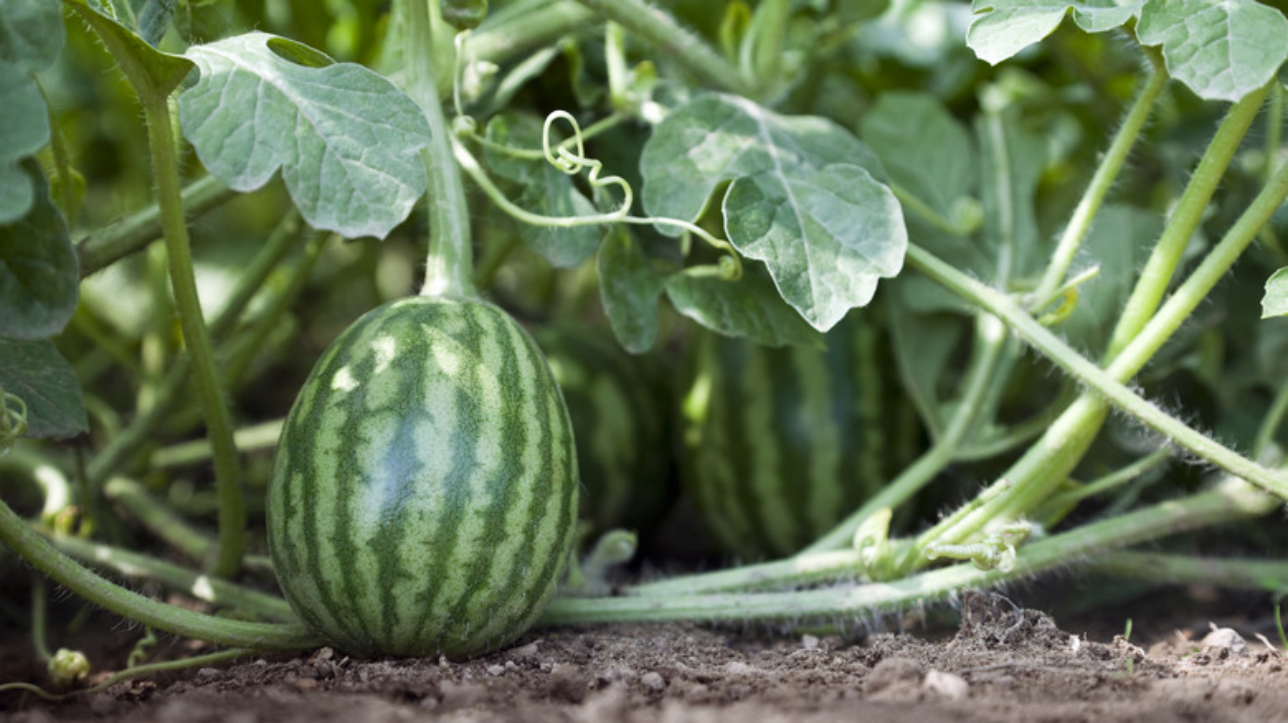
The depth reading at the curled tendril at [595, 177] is 66.3 cm.
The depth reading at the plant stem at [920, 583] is 66.7 cm.
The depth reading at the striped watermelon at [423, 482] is 59.0 cm.
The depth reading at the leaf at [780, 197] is 67.0 cm.
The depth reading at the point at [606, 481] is 83.7 cm.
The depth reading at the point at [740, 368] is 82.3 cm.
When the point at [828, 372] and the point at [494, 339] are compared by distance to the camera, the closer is the point at [494, 339].
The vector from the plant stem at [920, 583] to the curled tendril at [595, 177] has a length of 19.6 cm.
